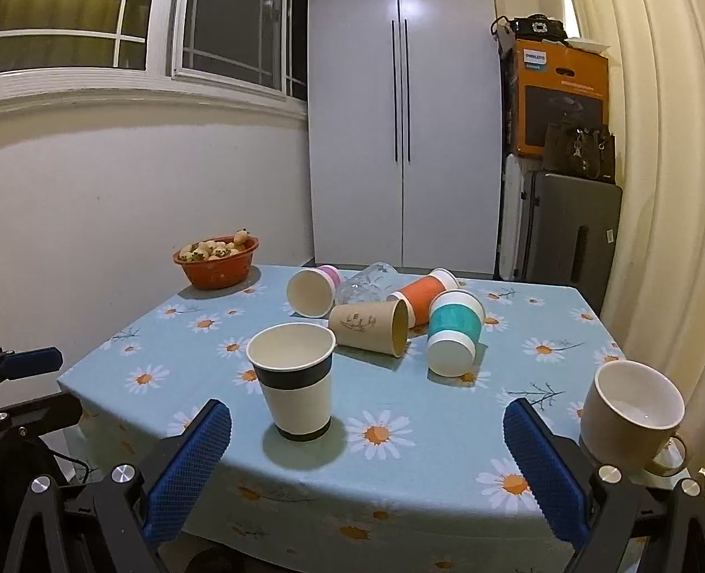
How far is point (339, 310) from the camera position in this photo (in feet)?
1.398

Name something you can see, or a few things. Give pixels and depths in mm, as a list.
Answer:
- teal-banded cup [455,333]: 351 mm
- upright paper cup [294,383]: 252 mm
- daisy-print tablecloth [424,474]: 244 mm

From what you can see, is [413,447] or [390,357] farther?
[390,357]

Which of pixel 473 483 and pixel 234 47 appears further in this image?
pixel 234 47

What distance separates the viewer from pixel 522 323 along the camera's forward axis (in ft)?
1.548

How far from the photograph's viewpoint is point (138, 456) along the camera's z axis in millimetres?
317

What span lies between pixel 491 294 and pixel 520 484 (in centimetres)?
40.7

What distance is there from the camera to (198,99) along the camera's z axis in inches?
36.13

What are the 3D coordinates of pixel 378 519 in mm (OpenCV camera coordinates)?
(20, 190, 230)

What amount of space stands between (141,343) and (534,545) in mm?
572

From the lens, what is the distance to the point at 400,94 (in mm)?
1530

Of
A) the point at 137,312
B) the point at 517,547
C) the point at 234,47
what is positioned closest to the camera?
the point at 517,547

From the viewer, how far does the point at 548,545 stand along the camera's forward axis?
19.1 centimetres

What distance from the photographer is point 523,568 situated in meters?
0.214

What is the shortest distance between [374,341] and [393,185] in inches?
57.75

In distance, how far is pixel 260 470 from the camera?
253 millimetres

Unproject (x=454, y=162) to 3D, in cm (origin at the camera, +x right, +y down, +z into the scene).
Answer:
(51.0, -63.5, 158.8)

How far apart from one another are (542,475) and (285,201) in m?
1.680
